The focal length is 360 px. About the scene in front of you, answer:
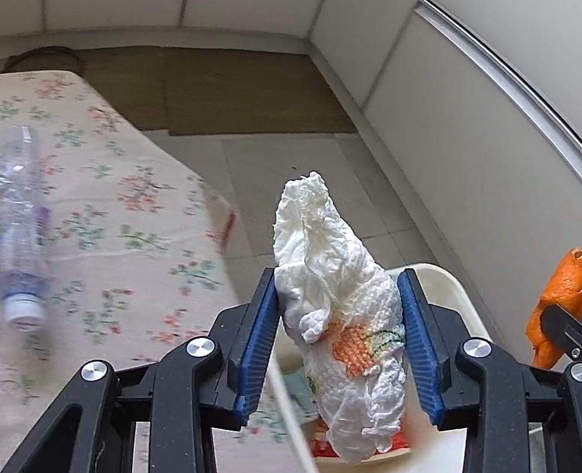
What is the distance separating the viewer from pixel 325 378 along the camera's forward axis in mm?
102

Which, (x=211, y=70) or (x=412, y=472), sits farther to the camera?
(x=211, y=70)

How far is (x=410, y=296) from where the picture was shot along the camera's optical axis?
10.5cm

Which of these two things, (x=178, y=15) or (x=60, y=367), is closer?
(x=60, y=367)

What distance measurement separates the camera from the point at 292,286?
108 millimetres

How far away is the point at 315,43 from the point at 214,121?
17.15 inches

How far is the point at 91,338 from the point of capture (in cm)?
23.8

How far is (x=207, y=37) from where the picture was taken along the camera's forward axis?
0.914 m

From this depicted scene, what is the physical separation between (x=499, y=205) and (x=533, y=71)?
8.77 inches

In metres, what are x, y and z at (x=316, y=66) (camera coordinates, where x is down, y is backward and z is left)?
(-0.532, -1.054, -0.072)

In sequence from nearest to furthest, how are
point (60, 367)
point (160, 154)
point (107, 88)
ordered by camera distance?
1. point (60, 367)
2. point (160, 154)
3. point (107, 88)

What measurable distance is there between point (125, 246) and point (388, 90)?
0.642 meters

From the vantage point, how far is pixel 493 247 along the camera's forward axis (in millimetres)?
541

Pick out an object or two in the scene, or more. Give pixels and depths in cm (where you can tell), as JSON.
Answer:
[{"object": "peel", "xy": [568, 280], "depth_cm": 16.0}, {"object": "crumpled white paper towel", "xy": [342, 307], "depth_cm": 10.4}, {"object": "flowered tablecloth", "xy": [118, 219], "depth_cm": 30.0}, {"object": "clear plastic bottle", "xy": [15, 219]}]

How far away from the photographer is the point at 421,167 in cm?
67.2

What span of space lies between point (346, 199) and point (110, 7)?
0.783 m

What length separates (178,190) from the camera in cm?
34.1

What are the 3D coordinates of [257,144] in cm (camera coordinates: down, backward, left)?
(-20.3, -79.2, 7.6)
